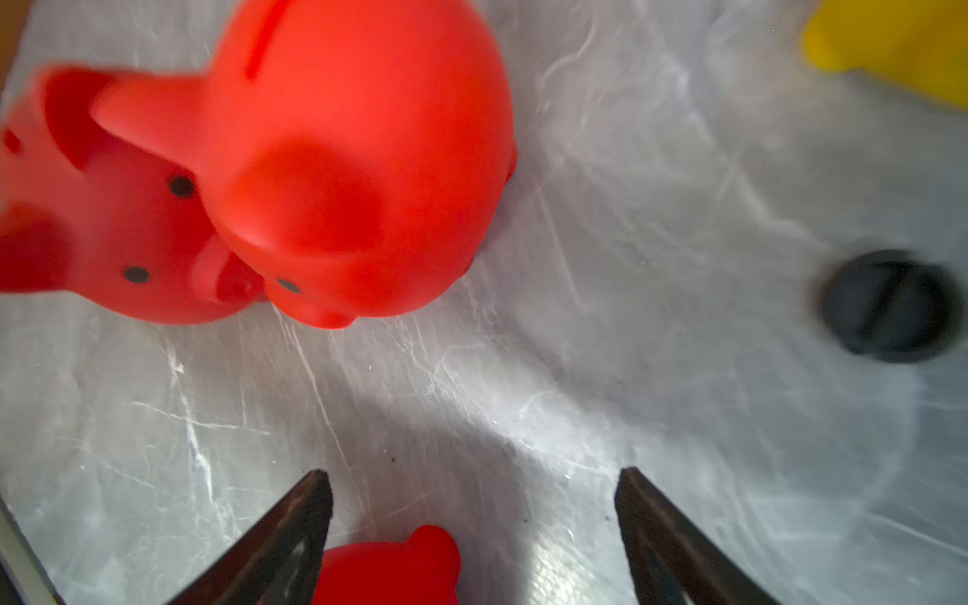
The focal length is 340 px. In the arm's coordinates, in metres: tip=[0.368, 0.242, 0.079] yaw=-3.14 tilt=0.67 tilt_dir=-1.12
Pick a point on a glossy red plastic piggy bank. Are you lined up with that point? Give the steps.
Glossy red plastic piggy bank: pixel (371, 574)
Going straight down, the gripper lands at: (521, 432)
Gap right in the picture ≈ -0.048 m
Gap up in the picture ≈ -0.042 m
Picture right, in the arm's axes = (cos(yaw), sin(yaw)) = (cos(-3.14), sin(-3.14)) = (-1.000, -0.002)
Picture up, in the arm's axes = (-sin(yaw), cos(yaw)) = (0.002, -1.000)
Move = gap right × picture right + gap up × picture up = -0.048 × (-1.000, -0.002) + (-0.042) × (0.002, -1.000) = (0.048, 0.042) m
Goal = tip + move = (0.368, 0.242) + (0.048, 0.042) = (0.416, 0.284) m
Distance to move = √(0.048² + 0.042²) = 0.064 m
Lined up (within 0.02 m)? 0.064 ≥ 0.02, so no
